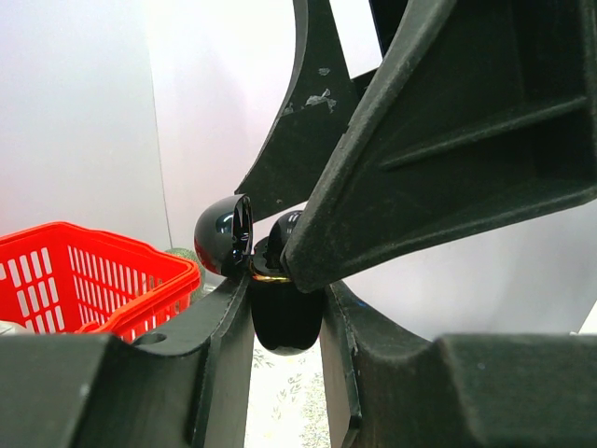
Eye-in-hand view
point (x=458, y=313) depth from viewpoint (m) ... 0.691
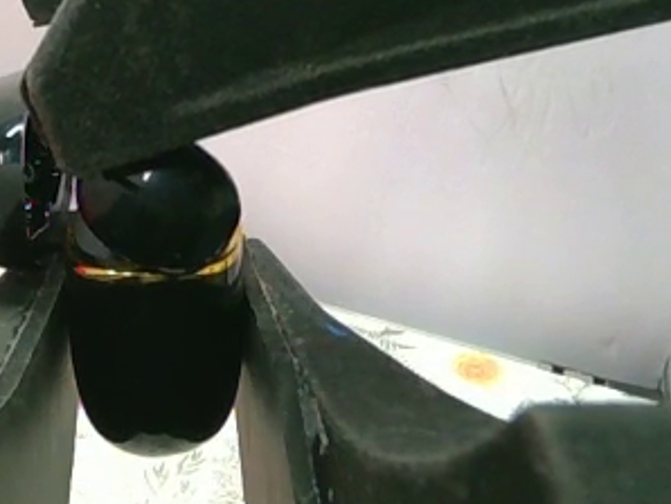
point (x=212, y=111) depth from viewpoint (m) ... 0.086
